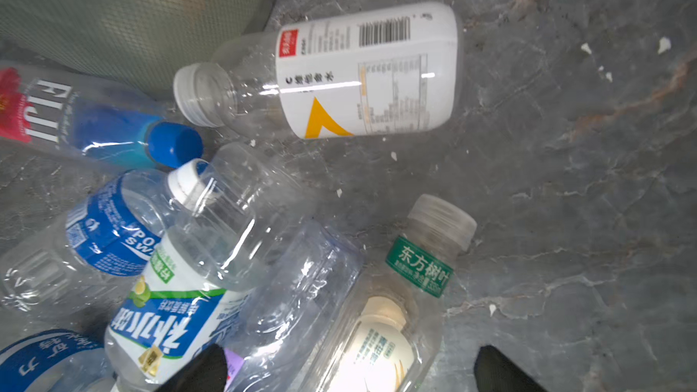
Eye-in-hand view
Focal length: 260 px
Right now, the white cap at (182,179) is 160mm from the gripper tips.
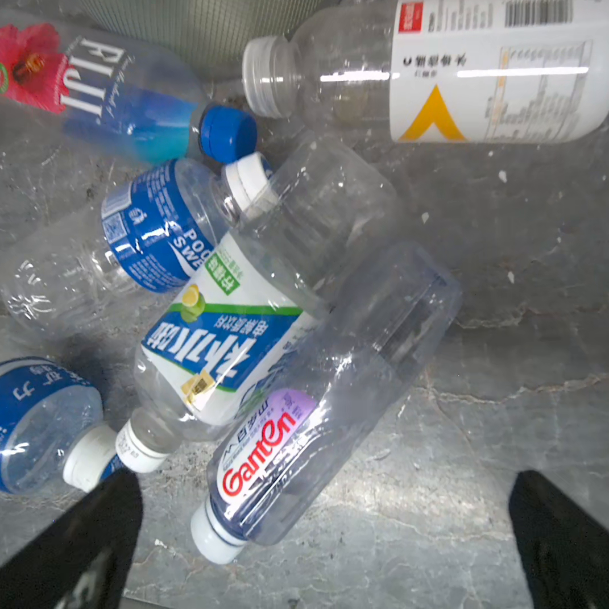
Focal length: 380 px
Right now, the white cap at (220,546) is 140mm from the gripper tips.
